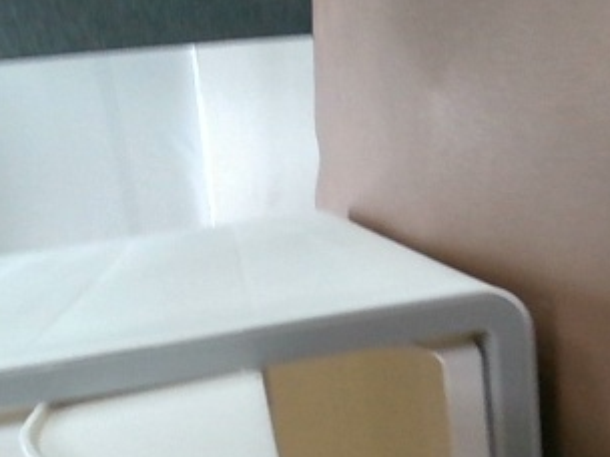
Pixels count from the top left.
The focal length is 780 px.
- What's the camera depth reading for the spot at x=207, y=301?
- Approximately 27.0 centimetres.
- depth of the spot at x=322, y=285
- Approximately 26.6 centimetres.
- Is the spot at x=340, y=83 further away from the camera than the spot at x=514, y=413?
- Yes.
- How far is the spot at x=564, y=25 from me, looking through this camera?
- Approximately 20.5 centimetres.
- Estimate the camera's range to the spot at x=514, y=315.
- Approximately 22.6 centimetres.
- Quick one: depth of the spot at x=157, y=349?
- Approximately 21.7 centimetres.
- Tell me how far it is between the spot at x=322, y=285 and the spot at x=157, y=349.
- Approximately 6.9 centimetres.
